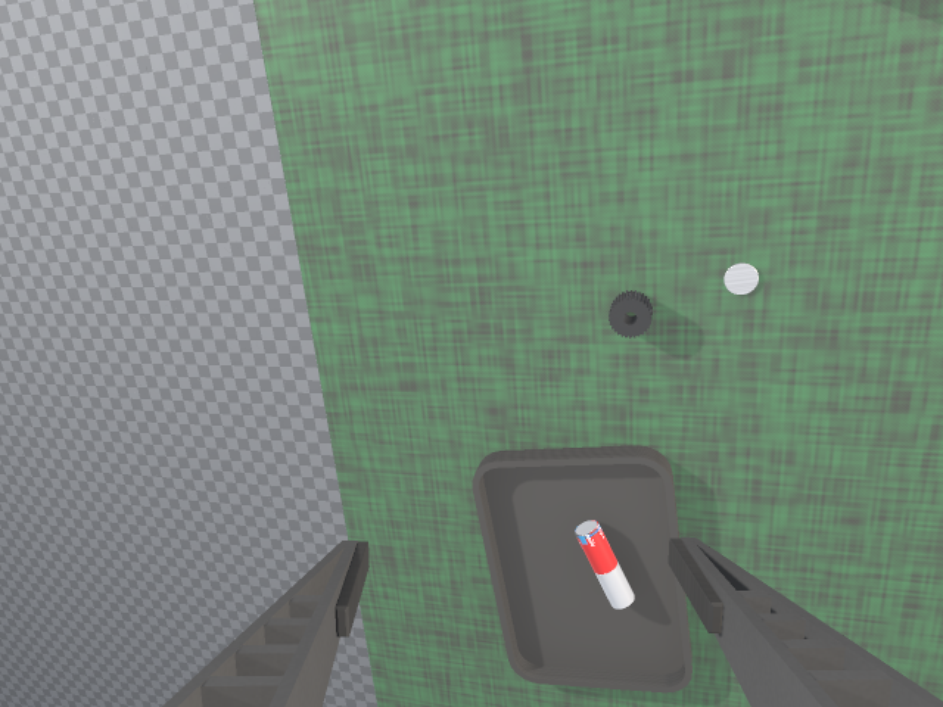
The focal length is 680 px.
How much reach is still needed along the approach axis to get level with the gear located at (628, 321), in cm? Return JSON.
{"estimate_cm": 28.4}
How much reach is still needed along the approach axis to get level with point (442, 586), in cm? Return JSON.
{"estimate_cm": 37.4}
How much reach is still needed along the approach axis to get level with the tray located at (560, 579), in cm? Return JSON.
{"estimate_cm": 34.0}
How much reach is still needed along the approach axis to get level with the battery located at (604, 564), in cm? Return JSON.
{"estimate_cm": 30.8}
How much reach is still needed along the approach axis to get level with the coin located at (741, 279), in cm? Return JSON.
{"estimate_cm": 27.2}
